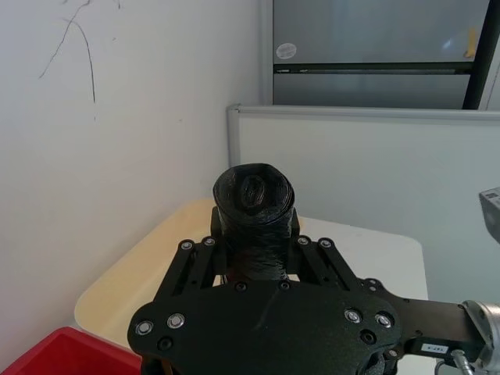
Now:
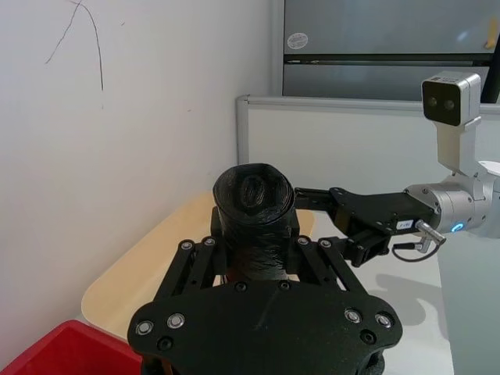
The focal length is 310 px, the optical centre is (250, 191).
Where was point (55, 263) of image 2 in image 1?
[49, 272]
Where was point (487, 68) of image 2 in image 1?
[468, 76]
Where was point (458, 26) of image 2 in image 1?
[440, 36]
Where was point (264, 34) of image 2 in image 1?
[254, 45]
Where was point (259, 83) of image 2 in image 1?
[250, 92]
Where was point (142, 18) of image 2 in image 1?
[133, 32]
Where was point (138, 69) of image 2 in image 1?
[130, 81]
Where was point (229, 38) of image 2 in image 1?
[219, 50]
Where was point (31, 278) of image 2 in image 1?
[25, 287]
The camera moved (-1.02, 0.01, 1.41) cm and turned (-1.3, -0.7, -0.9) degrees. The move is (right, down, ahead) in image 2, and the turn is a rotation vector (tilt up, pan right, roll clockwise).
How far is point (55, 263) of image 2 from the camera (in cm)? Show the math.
Match in image 1: (49, 272)
Lens distortion: small
With the camera's turn undone = (49, 272) rotated by (1.3, 0.7, 0.9) degrees = (54, 261)
Parallax in y = 261 - 263 = -2 px, too small to triangulate
Depth by eye ≈ 41.8 cm
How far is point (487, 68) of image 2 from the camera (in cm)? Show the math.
Match in image 1: (468, 76)
Lens distortion: small
With the camera's turn undone = (468, 76) rotated by (1.3, 0.7, 0.9) degrees = (478, 70)
Parallax in x = 478 - 487 = -9 px, too small to triangulate
Depth by eye ≈ 78.7 cm
